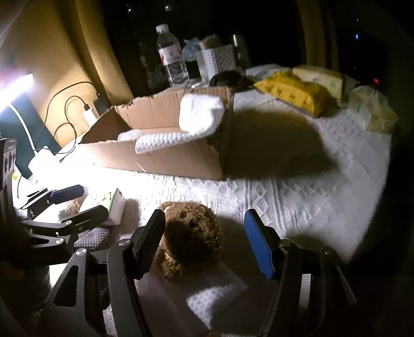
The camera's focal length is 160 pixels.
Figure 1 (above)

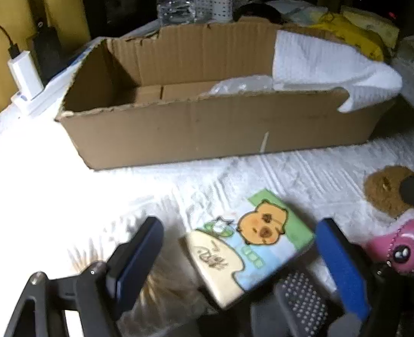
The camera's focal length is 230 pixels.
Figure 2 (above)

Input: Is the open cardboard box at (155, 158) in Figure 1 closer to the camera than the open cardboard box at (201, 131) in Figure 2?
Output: No
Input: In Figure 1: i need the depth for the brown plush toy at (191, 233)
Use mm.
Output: Approximately 111 mm
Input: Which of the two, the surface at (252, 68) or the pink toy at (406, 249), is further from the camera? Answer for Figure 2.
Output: The surface at (252, 68)
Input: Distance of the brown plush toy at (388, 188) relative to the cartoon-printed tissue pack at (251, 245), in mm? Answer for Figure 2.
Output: Approximately 104 mm
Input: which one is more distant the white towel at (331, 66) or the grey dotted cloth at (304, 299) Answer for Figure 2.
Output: The white towel
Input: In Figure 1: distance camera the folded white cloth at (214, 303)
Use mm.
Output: Approximately 97 mm
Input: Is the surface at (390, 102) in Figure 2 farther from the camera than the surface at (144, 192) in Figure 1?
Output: No
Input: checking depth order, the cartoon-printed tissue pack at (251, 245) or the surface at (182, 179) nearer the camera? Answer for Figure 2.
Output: The cartoon-printed tissue pack at (251, 245)
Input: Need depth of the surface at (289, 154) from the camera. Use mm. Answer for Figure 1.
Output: Approximately 190 mm
